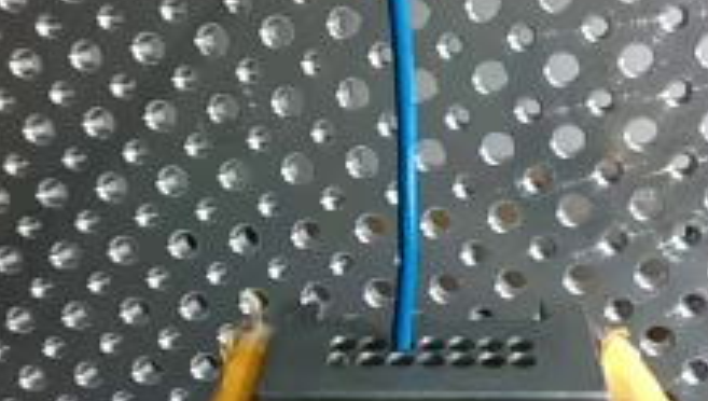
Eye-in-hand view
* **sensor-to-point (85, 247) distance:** 12.3 inches
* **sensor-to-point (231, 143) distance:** 11.6 inches
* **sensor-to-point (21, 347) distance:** 12.8 inches
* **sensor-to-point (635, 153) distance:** 10.5 inches
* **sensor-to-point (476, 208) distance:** 11.0 inches
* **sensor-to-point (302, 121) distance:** 11.3 inches
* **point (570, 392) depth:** 4.2 inches
